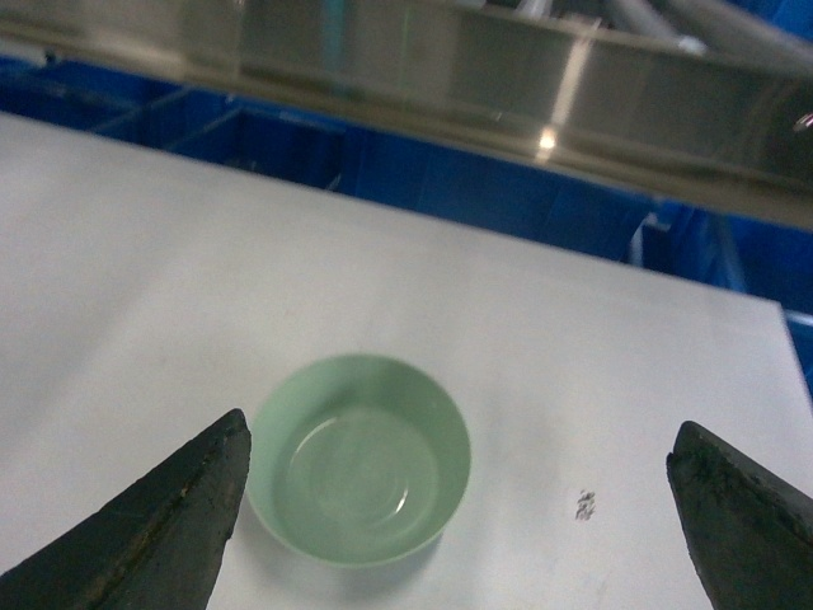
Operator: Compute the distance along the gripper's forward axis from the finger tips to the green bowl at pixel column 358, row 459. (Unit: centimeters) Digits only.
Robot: 15.3
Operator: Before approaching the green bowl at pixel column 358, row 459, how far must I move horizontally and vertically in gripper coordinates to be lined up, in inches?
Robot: left by 1.8 / down by 6.6
